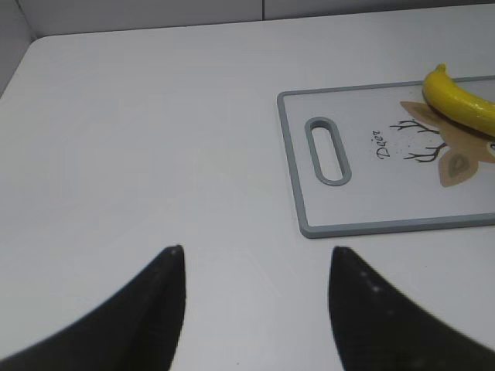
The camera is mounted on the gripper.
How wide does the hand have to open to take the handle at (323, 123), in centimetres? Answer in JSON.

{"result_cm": 4.1}

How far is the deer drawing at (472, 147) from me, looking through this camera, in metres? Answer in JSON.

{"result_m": 0.443}

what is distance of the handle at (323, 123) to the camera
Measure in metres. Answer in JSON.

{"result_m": 0.480}

